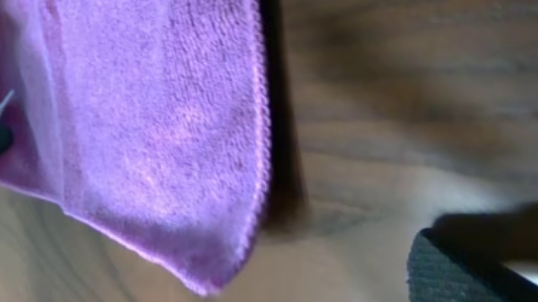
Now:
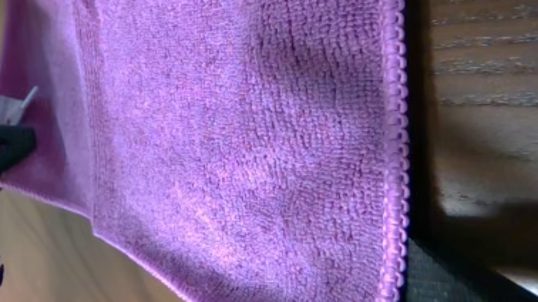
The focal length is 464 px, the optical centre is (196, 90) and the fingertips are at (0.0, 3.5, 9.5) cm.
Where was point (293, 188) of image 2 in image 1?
[204, 138]
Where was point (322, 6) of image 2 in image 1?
out of view
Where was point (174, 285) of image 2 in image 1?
[124, 240]
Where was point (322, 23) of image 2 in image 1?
[209, 3]
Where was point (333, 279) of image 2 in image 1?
[233, 204]
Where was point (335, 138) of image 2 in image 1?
[228, 92]
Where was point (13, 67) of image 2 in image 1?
out of view
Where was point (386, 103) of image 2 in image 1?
[252, 58]
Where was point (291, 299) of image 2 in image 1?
[206, 230]
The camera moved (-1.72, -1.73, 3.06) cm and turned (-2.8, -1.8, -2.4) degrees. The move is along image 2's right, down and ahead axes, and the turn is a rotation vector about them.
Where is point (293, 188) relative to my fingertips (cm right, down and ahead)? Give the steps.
In image 1: (204, 138)
Lens distortion: small
Without the rotation = (204, 138) rotated by (2.8, 1.8, 2.4) degrees = (217, 116)
Disparity in x = 217 - 293 = -76 px
Pixels from centre = 217 - 196 = 21 px
Depth = (focal length * move right - pixels from centre * move ahead) / disparity = (464 * (-1.72) - 21 * 3.06) / (-76) = (-798.08 - 64.26) / (-76) = -862.34 / (-76) = 11.3 cm
Right of the camera = (x - centre x) * depth / focal length = (293 - 196) * 11.3 / 464 = 2.4 cm
Down from the camera = (y - centre y) * depth / focal length = (188 - 90) * 11.3 / 464 = 2.4 cm
Offset = (right, down, depth) - fingertips = (2.4, 2.4, 11.3) - (0.0, 3.5, 9.5) = (2.4, -1.1, 1.8) cm
Between the fingers? no
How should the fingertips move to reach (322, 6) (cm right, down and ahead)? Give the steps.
In image 1: out of view, so can't triangulate
Depth ~ 9.9 cm
Right of the camera = (x - centre x) * depth / focal length = (322 - 196) * 9.9 / 464 = 2.7 cm
Down from the camera = (y - centre y) * depth / focal length = (6 - 90) * 9.9 / 464 = -1.8 cm
Offset = (right, down, depth) - fingertips = (2.7, -1.8, 9.9) - (0.0, 3.5, 9.5) = (2.7, -5.3, 0.4) cm
Between the fingers? no
